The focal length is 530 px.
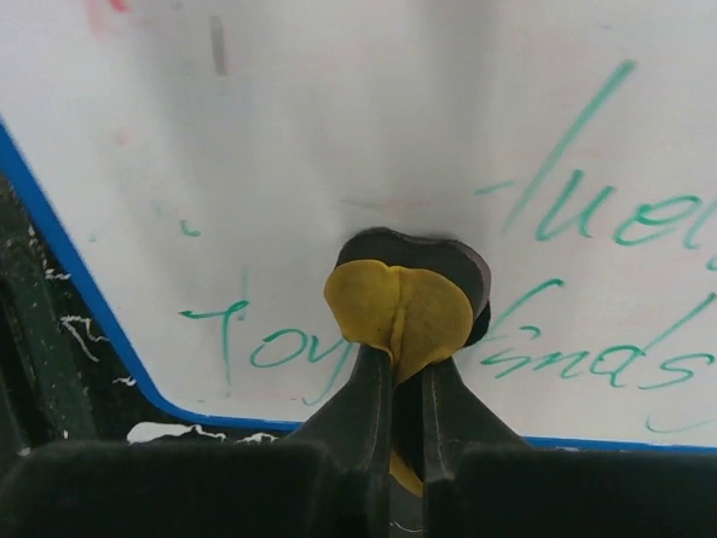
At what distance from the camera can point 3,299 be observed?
209mm

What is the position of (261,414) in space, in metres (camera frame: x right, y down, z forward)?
(-0.037, 0.056, 0.205)

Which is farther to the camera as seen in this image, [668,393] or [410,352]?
[668,393]

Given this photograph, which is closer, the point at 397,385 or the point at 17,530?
the point at 17,530

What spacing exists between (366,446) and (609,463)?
48mm

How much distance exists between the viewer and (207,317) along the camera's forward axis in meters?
0.194

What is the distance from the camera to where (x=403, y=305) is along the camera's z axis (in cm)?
11.6

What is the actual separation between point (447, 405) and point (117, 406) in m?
0.163

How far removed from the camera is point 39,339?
21.2 cm

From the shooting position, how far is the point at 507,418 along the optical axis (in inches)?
7.51

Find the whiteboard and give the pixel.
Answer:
[412, 108]

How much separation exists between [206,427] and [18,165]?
0.370 feet

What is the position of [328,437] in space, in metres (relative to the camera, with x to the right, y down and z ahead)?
(-0.004, 0.026, 0.081)

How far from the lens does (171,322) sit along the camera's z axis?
0.647 feet

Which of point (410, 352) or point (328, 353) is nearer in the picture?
point (410, 352)

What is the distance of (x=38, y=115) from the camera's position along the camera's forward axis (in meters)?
0.181

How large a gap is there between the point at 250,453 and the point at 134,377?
190 millimetres

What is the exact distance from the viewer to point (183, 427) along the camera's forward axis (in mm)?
211
